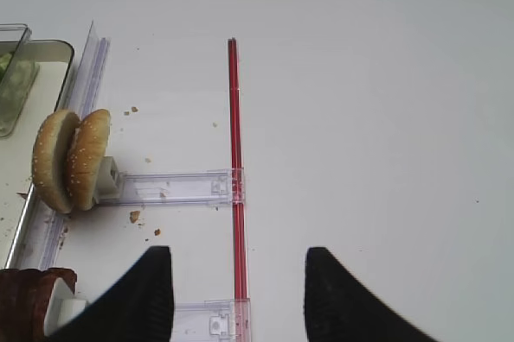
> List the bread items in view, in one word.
Buns
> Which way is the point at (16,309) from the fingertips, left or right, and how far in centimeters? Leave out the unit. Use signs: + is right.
-14.3
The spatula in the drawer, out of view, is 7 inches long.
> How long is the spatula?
The spatula is 7 inches long.
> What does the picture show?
It shows a gripper over a white surface with buns and other items held in clear plastic racks on the left.
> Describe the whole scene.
A white work surface is seen from above, with a red strip running along it and clear plastic dividers on the left. Bread buns rest in a clear holder near a tray, with dark brown rounded items below them and some crumbs scattered around. Two dark gripper fingers reach in from the bottom edge.
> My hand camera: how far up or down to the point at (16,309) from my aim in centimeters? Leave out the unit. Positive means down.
+12.1
